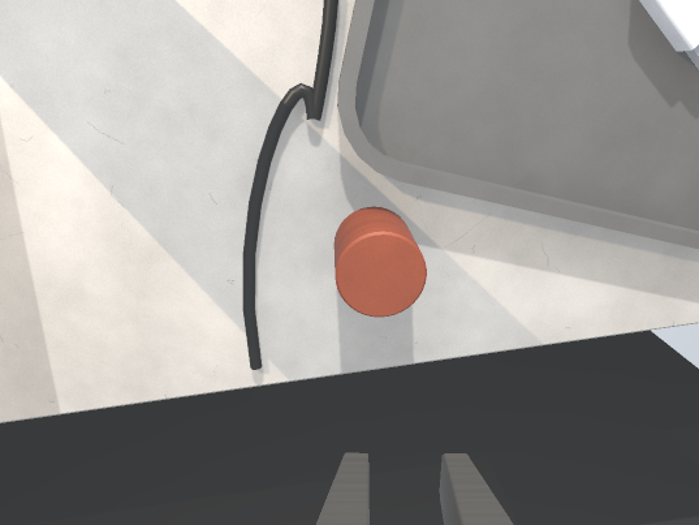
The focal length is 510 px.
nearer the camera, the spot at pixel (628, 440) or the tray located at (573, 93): The tray located at (573, 93)
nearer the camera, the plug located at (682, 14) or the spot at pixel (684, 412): The plug located at (682, 14)
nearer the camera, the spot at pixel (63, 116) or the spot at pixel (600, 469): The spot at pixel (63, 116)
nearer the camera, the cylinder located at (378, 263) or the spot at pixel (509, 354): The cylinder located at (378, 263)
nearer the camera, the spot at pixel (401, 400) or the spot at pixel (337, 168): The spot at pixel (337, 168)
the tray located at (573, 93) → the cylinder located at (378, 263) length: 128 millimeters
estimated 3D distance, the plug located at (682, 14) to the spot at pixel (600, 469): 590 millimeters
